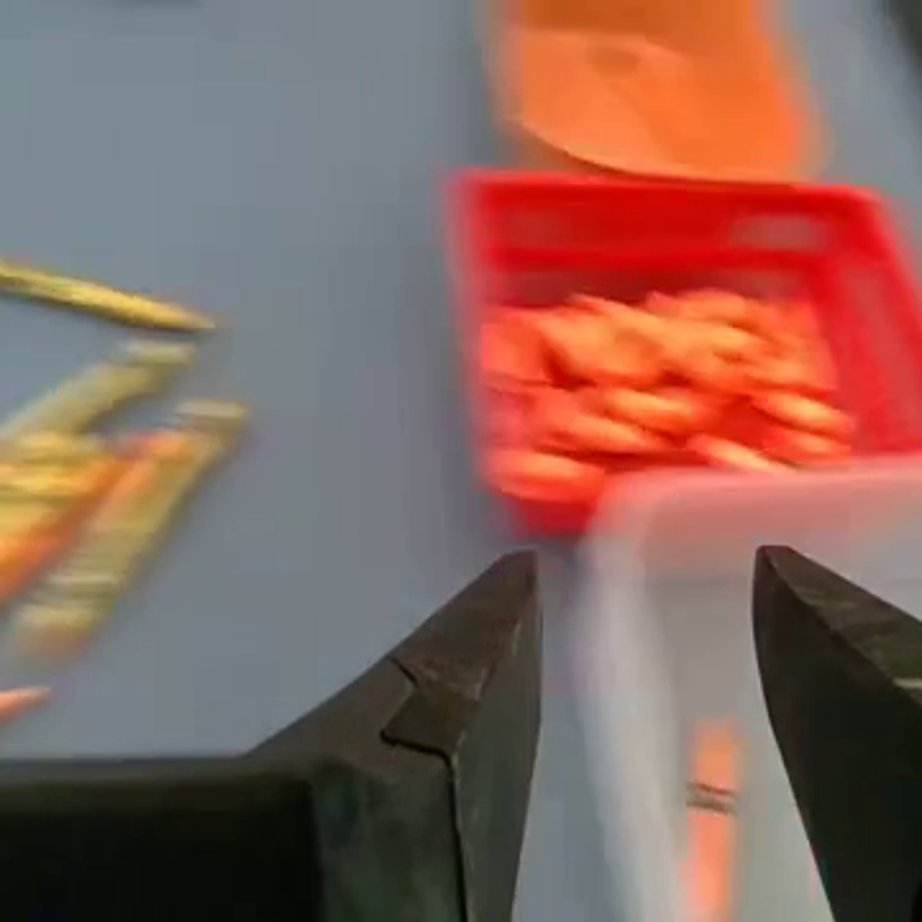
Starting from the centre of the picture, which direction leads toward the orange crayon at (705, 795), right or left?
right

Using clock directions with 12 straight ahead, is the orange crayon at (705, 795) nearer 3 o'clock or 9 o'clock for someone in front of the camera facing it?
9 o'clock

